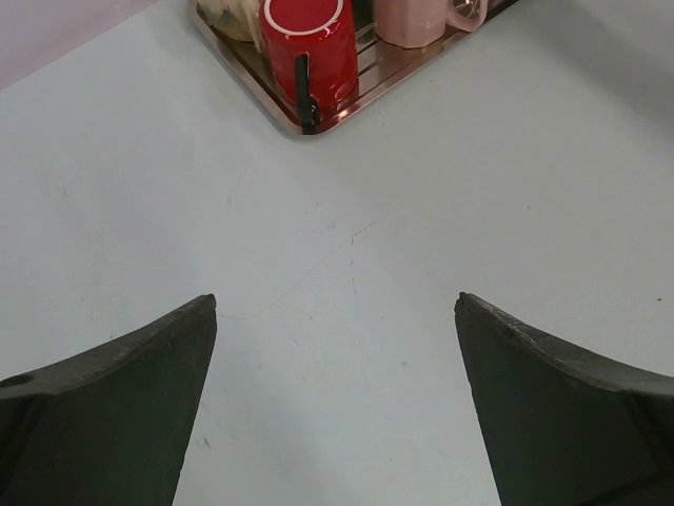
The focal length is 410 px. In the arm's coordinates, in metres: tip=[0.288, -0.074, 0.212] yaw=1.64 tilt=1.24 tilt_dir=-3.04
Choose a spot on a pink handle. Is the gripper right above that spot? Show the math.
Pink handle: at (459, 21)
Spot straight below the gripper: (364, 364)
Gap right in the image ≈ 0.109 m
Gap up in the image ≈ 0.336 m
Image right, in the arm's axes = (cos(yaw), sin(yaw)) = (cos(1.64), sin(1.64)) = (-0.069, 0.998)
Image up, in the arm's axes = (-sin(yaw), cos(yaw)) = (-0.998, -0.069)
Move = gap right * image right + gap up * image up = 0.109 * (-0.069, 0.998) + 0.336 * (-0.998, -0.069) = (-0.343, 0.086) m
New position = tip + move = (0.288, -0.074) + (-0.343, 0.086) = (-0.055, 0.012) m
Distance to move = sqrt((-0.343)^2 + 0.086^2) = 0.354 m
Lined up (within 0.02 m)? 0.354 >= 0.02, so no
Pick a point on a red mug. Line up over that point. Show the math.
Red mug: at (310, 34)
Spot straight below the gripper: (364, 364)
Gap right in the image ≈ -0.034 m
Gap up in the image ≈ 0.262 m
Image right, in the arm's axes = (cos(yaw), sin(yaw)) = (cos(1.64), sin(1.64)) = (-0.069, 0.998)
Image up, in the arm's axes = (-sin(yaw), cos(yaw)) = (-0.998, -0.069)
Move = gap right * image right + gap up * image up = -0.034 * (-0.069, 0.998) + 0.262 * (-0.998, -0.069) = (-0.259, -0.052) m
New position = tip + move = (0.288, -0.074) + (-0.259, -0.052) = (0.029, -0.126) m
Distance to move = sqrt((-0.259)^2 + (-0.052)^2) = 0.264 m
Already lined up (within 0.02 m)? 0.264 >= 0.02, so no
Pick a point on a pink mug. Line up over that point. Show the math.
Pink mug: at (408, 23)
Spot straight below the gripper: (364, 364)
Gap right in the image ≈ 0.055 m
Gap up in the image ≈ 0.328 m
Image right, in the arm's axes = (cos(yaw), sin(yaw)) = (cos(1.64), sin(1.64)) = (-0.069, 0.998)
Image up, in the arm's axes = (-sin(yaw), cos(yaw)) = (-0.998, -0.069)
Move = gap right * image right + gap up * image up = 0.055 * (-0.069, 0.998) + 0.328 * (-0.998, -0.069) = (-0.331, 0.032) m
New position = tip + move = (0.288, -0.074) + (-0.331, 0.032) = (-0.043, -0.042) m
Distance to move = sqrt((-0.331)^2 + 0.032^2) = 0.333 m
Already lined up (within 0.02 m)? 0.333 >= 0.02, so no
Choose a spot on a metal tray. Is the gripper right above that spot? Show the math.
Metal tray: at (384, 63)
Spot straight below the gripper: (364, 364)
Gap right in the image ≈ 0.031 m
Gap up in the image ≈ 0.308 m
Image right, in the arm's axes = (cos(yaw), sin(yaw)) = (cos(1.64), sin(1.64)) = (-0.069, 0.998)
Image up, in the arm's axes = (-sin(yaw), cos(yaw)) = (-0.998, -0.069)
Move = gap right * image right + gap up * image up = 0.031 * (-0.069, 0.998) + 0.308 * (-0.998, -0.069) = (-0.310, 0.010) m
New position = tip + move = (0.288, -0.074) + (-0.310, 0.010) = (-0.022, -0.064) m
Distance to move = sqrt((-0.310)^2 + 0.010^2) = 0.310 m
Lined up (within 0.02 m)? 0.310 >= 0.02, so no
